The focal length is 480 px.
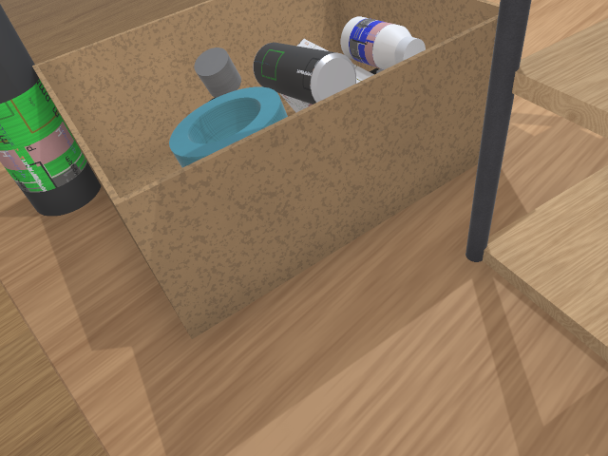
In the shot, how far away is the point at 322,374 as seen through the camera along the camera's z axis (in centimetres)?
40.5

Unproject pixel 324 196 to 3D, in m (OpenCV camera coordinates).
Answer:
(0.019, -0.029, 0.444)

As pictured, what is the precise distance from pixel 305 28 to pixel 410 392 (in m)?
0.515

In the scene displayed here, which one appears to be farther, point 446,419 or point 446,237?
point 446,237

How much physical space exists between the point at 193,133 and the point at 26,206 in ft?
1.001

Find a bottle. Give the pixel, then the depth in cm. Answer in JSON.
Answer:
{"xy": [378, 43], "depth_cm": 49.2}

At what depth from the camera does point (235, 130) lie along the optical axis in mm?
510

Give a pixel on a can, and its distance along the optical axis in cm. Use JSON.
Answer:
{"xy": [303, 71], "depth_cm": 46.3}

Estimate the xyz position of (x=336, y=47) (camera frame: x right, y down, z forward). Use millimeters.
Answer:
(50, -273, 726)

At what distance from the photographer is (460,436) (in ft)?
1.161

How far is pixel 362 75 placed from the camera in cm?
52.1

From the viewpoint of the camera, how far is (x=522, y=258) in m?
0.438

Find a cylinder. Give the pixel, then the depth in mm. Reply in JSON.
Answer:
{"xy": [218, 71], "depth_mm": 556}

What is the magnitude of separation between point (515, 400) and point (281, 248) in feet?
0.754

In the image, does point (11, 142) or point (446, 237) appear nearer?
point (446, 237)

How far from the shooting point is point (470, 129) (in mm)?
518

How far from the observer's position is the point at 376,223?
0.515 meters

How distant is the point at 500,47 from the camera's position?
0.317 metres

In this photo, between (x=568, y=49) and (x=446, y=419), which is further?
(x=446, y=419)

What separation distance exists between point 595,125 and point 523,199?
23.1 cm
